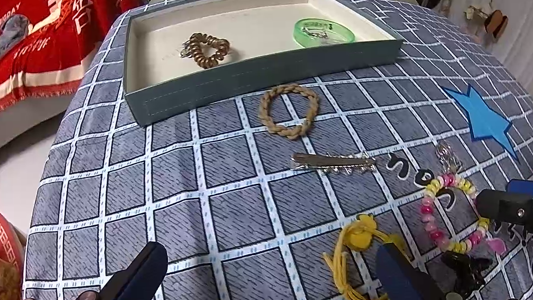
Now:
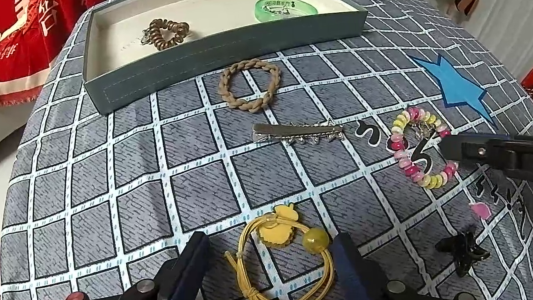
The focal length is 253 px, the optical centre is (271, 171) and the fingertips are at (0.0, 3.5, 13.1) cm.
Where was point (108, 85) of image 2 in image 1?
[149, 99]
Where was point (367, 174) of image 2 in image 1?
[394, 207]
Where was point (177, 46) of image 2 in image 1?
[219, 66]
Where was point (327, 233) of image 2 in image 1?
[353, 261]
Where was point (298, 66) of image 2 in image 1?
[335, 94]
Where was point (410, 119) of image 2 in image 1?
[438, 154]
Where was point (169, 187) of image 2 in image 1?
[207, 207]
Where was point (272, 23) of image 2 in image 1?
[312, 50]
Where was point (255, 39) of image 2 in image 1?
[295, 63]
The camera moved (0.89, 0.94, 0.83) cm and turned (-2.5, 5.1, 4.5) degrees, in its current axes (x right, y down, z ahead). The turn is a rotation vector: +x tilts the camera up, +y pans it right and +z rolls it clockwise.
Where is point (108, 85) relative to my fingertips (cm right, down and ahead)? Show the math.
In image 1: (149, 99)
Lens distortion: too large to triangulate
Estimated depth ~ 15.1 cm
Right of the camera ~ -12.0 cm
Down from the camera ~ -6.4 cm
From the fingertips = (right, down, depth) - fingertips = (-12.0, -6.4, 15.1) - (0.0, 3.5, 13.1) = (-12.0, -9.9, 2.0) cm
Would the fingertips close on that exact spot? no
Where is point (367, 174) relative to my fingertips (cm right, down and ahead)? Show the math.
In image 1: (394, 207)
Lens distortion: too large to triangulate
Estimated depth ~ 15.3 cm
Right of the camera ~ 6.2 cm
Down from the camera ~ 0.1 cm
From the fingertips = (right, down, depth) - fingertips = (6.2, 0.1, 15.3) - (0.0, 3.5, 13.1) = (6.2, -3.4, 2.2) cm
Would the fingertips close on that exact spot? no
